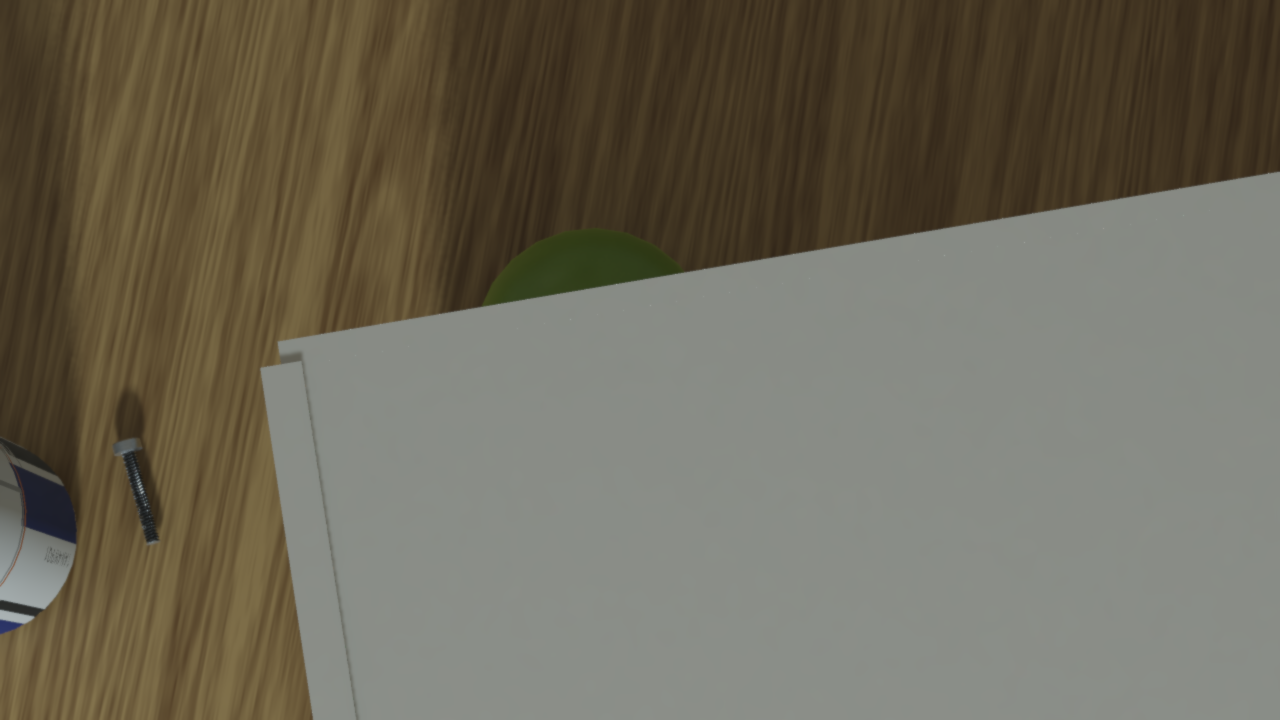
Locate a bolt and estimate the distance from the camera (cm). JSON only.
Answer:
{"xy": [137, 486], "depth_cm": 65.2}

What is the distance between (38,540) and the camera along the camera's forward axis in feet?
2.000

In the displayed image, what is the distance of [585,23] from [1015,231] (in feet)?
1.089

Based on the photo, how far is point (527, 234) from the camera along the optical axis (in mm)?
667

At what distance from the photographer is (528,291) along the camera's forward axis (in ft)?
2.011

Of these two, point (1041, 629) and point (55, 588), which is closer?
point (1041, 629)

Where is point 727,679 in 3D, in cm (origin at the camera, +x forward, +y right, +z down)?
(35.1, 1.3, 4.6)

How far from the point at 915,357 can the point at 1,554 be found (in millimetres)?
297

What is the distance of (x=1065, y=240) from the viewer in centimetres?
36.0

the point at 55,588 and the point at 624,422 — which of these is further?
the point at 55,588

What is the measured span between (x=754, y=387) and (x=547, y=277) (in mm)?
260

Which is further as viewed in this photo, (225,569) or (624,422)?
(225,569)

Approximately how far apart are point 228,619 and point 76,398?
73 millimetres

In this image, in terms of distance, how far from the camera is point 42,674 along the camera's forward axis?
25.56 inches

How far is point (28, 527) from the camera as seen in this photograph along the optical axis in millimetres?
598

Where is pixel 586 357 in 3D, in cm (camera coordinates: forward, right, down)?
(35.8, -0.8, 0.0)

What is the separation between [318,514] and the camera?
35.4cm

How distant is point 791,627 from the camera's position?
35.2cm
